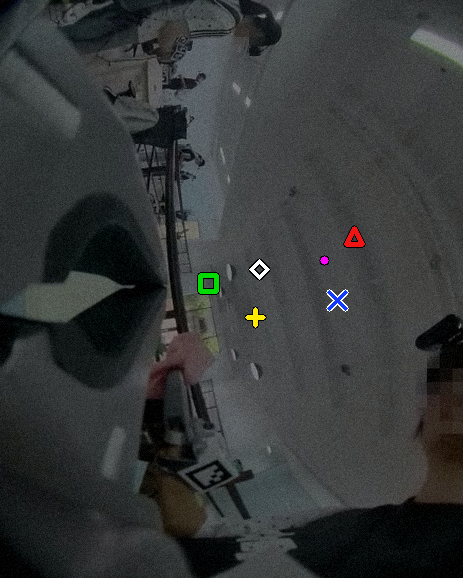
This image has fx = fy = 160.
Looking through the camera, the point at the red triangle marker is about 7.1 feet away.
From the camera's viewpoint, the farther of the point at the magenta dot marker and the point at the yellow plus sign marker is the point at the yellow plus sign marker.
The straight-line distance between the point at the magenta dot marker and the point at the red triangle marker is 3.1 feet.
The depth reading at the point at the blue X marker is 9.5 feet.
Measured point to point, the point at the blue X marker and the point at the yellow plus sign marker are 13.2 feet apart.
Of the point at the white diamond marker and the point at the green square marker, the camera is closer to the point at the white diamond marker.
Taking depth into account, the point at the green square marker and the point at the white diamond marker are 9.1 feet apart.
